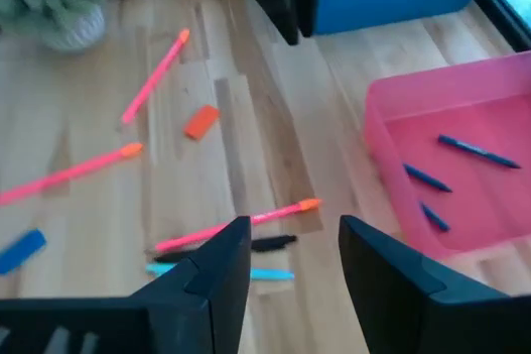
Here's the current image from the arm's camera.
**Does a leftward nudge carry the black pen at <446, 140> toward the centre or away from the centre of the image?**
Toward the centre

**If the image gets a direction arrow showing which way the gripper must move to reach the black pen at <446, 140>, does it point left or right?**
Right

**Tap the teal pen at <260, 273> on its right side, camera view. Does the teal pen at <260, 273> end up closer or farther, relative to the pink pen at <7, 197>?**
Closer

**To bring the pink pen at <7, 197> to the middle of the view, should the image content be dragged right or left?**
Right

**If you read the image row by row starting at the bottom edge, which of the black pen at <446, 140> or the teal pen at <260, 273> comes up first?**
The teal pen

